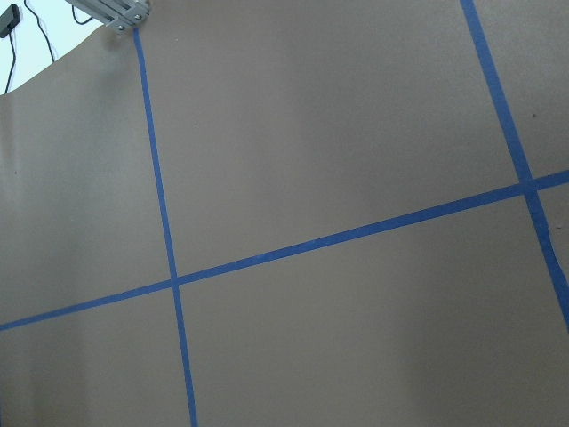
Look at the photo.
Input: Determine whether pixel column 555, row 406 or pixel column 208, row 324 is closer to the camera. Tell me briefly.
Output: Going with pixel column 555, row 406.
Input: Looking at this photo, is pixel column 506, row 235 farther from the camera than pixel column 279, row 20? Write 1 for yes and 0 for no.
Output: 0
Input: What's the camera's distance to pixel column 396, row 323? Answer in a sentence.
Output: Pixel column 396, row 323 sits about 38.0 centimetres away.
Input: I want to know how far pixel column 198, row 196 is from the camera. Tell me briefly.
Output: 50.3 centimetres from the camera.
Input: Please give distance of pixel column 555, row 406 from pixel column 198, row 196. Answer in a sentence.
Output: The distance is about 40.5 centimetres.
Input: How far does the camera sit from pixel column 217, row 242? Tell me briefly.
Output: 48.4 centimetres or so.
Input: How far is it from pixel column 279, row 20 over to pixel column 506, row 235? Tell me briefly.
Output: About 33.4 centimetres apart.
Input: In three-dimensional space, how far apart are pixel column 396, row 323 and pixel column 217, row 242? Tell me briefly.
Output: Roughly 22.1 centimetres in a straight line.
